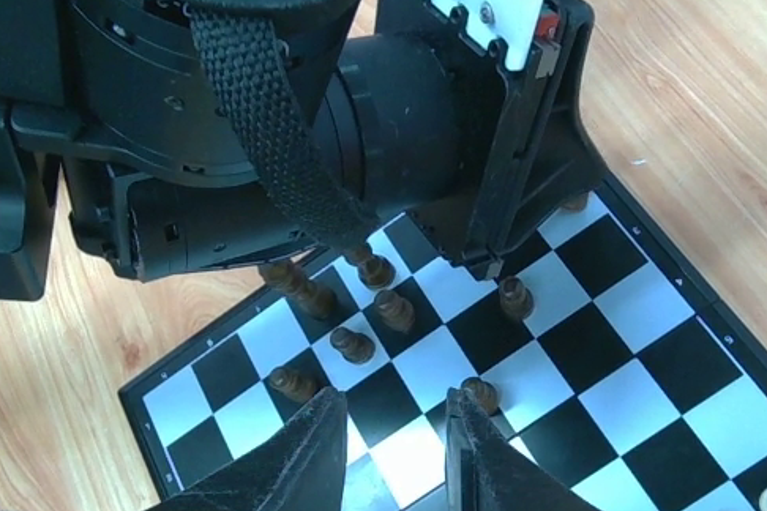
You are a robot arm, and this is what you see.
the dark pawn at (351,343) left-right relation to gripper:
Left.
the board at (657,414) horizontal side vs hand:
Right.
the board at (657,414) forward separation from the gripper tips along the gripper's axis:
77 millimetres.
